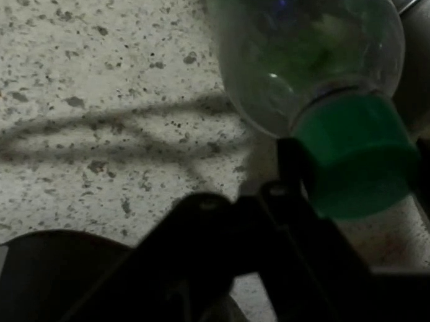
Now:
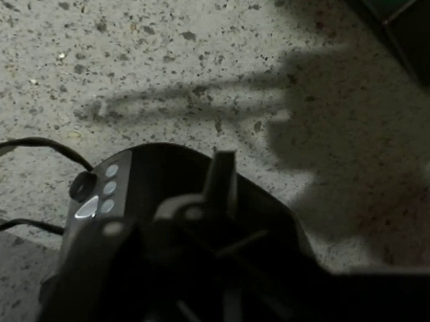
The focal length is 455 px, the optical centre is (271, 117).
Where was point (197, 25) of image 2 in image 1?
[85, 88]
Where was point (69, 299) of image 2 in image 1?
on the gripper
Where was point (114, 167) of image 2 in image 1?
out of view
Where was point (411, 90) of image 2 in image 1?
hidden
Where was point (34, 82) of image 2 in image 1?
out of view
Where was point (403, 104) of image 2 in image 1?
hidden
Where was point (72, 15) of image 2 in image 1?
out of view
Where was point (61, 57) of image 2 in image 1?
out of view
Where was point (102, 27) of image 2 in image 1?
out of view
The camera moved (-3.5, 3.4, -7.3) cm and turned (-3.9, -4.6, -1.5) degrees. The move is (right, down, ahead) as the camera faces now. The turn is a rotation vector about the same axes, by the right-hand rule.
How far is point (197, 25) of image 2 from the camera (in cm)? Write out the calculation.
In image 1: (85, 88)
Lens distortion: small
Without the rotation = (85, 88) rotated by (3.9, 4.6, 1.5) degrees = (126, 54)
Parallax in x = 126 - 197 = -71 px
Pixels from centre = 126 - 271 = -145 px
Depth = (focal length · move right - pixels from centre · move ahead) / parallax = (455 · (-3.5) - (-145) · (-7.3)) / (-71) = (-1592.5 - 1058.5) / (-71) = -2651 / (-71) = 37.3 cm
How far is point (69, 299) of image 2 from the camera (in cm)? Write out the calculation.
In image 1: it moves with the camera, so can't triangulate
Estimated depth ≈ 8.6 cm
